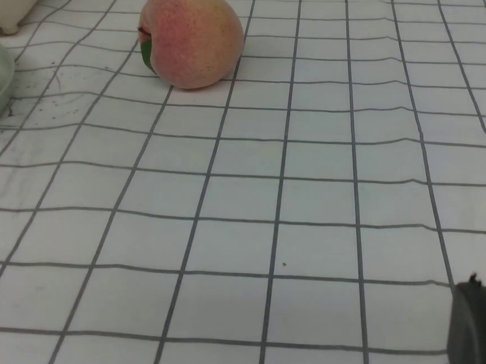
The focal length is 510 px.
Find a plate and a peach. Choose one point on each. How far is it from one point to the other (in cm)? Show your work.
Plate: pixel (2, 99), depth ≈ 37.3 cm
Peach: pixel (192, 40), depth ≈ 36.2 cm
Difference in the image plane ≈ 14.7 cm
Depth difference = 37.3 - 36.2 = 1.1 cm
Straight-line distance = √(difference in the image plane² + depth difference²) = √(14.7² + 1.1²) = 14.7 cm
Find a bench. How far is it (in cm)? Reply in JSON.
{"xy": [323, 204], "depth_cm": 31.0}
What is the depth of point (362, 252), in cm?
28.1
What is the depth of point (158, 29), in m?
0.364
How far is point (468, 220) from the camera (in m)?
0.300
